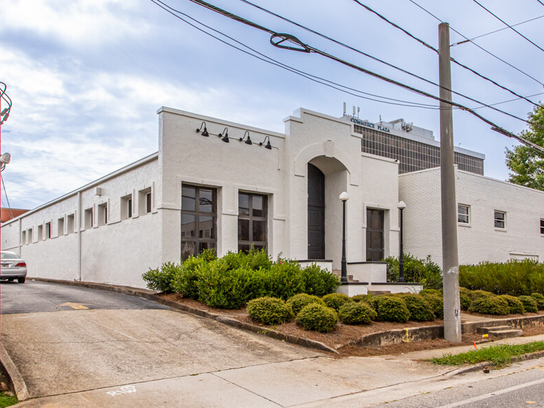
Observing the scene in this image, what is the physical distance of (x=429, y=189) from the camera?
864 inches

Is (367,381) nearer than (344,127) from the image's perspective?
Yes

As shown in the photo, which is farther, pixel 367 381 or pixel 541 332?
pixel 541 332

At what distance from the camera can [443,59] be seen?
12.1m

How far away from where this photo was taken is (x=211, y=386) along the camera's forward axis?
7.35 m

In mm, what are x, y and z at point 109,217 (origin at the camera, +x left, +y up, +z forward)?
(6378, -530, 20121)

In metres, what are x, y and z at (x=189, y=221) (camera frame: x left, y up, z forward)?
(2.72, -0.58, 16.77)

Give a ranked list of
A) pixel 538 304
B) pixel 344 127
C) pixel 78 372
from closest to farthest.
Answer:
pixel 78 372
pixel 538 304
pixel 344 127

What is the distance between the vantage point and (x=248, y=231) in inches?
704

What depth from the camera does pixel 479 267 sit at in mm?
19357

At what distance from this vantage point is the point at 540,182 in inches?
1170

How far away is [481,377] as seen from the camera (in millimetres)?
8344

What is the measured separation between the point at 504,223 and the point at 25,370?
2232 centimetres

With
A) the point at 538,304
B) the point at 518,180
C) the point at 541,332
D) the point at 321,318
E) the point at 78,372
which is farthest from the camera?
the point at 518,180

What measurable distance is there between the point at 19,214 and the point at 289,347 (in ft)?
230

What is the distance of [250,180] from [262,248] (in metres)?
2.43

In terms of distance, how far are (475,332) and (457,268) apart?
7.53ft

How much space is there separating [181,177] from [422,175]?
11.5 m

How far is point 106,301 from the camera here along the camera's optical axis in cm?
1407

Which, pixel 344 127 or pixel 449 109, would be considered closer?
pixel 449 109

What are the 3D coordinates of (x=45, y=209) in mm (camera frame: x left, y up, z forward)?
(12489, -286, 28360)

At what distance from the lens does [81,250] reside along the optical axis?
22.7 metres

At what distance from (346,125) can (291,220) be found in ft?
16.3
